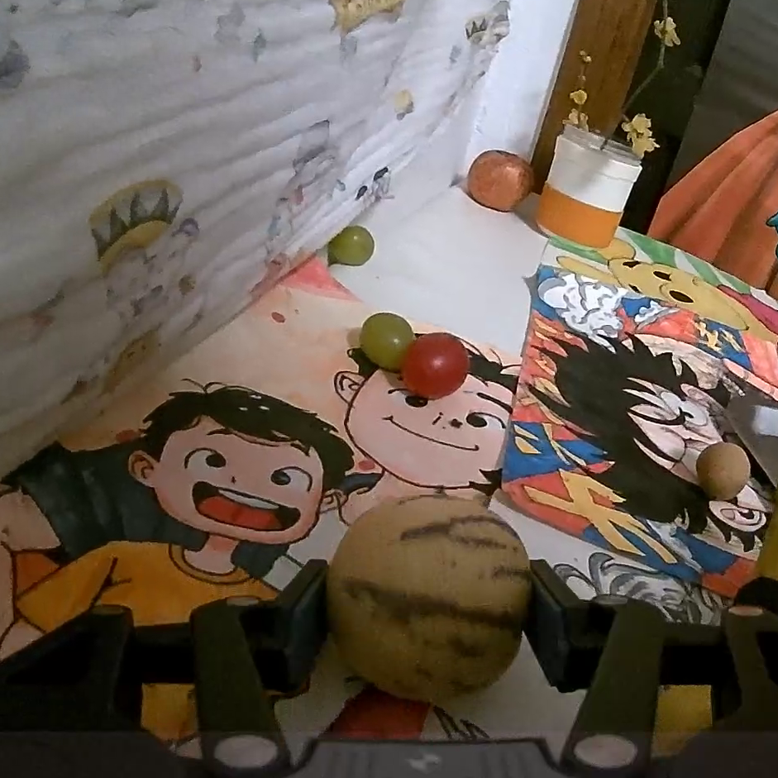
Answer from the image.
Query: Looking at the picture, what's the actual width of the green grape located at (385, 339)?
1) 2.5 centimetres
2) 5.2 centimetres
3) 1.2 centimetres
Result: 1
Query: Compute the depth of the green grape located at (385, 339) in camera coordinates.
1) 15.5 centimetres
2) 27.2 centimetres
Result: 2
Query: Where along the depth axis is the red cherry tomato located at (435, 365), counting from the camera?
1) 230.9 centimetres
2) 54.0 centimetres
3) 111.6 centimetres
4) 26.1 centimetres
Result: 4
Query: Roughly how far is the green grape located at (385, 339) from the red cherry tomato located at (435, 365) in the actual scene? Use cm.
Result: 2.8 centimetres
